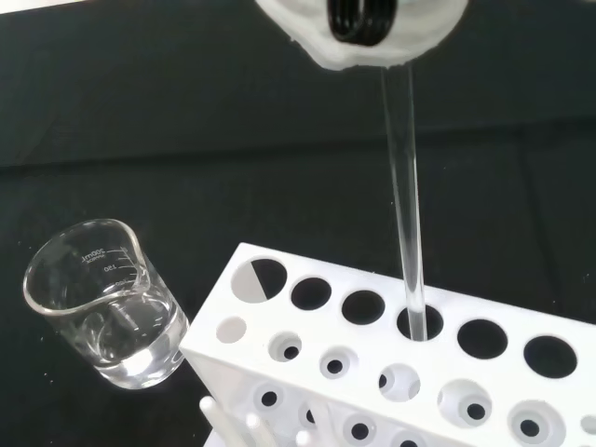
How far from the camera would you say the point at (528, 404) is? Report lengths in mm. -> 244mm.
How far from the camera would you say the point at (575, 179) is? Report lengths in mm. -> 431mm.
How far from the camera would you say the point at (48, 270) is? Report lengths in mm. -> 343mm.
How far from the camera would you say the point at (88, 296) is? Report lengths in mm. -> 377mm.
